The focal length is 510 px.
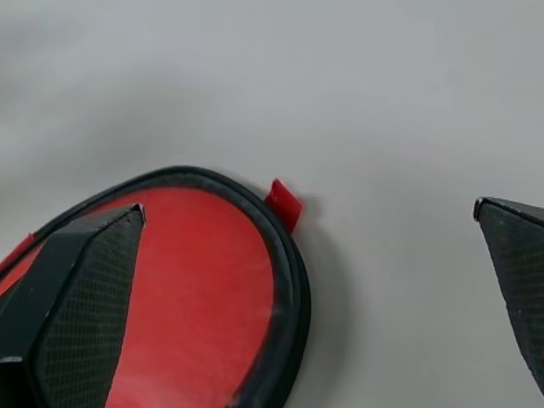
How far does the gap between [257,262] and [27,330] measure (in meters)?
0.179

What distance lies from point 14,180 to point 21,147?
0.111 feet

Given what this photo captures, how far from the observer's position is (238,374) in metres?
0.212

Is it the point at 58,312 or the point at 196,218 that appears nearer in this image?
the point at 58,312

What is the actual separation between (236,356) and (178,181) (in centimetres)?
10.7

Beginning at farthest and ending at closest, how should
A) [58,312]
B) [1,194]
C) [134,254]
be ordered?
[1,194] → [134,254] → [58,312]

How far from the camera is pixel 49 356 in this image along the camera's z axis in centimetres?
6.3

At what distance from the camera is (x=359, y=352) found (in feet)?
0.703

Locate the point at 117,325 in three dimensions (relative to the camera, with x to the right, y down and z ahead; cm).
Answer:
(-2.7, 2.1, 8.8)

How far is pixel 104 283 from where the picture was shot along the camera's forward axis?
81 millimetres

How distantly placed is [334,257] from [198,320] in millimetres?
70

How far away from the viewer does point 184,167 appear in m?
0.289

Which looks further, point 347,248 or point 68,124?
point 68,124

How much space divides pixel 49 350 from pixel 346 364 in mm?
168

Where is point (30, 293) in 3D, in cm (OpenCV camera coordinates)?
(-3.2, 1.2, 6.7)

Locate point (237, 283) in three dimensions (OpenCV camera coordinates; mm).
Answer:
(-16, 36, 236)

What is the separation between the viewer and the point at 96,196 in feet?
0.991

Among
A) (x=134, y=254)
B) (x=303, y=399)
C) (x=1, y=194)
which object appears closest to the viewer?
(x=134, y=254)

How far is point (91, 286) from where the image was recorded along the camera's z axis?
0.076m

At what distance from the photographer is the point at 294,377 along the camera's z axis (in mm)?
211

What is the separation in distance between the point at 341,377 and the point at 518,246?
0.446ft

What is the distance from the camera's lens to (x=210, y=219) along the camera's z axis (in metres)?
0.261

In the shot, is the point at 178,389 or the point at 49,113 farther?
the point at 49,113
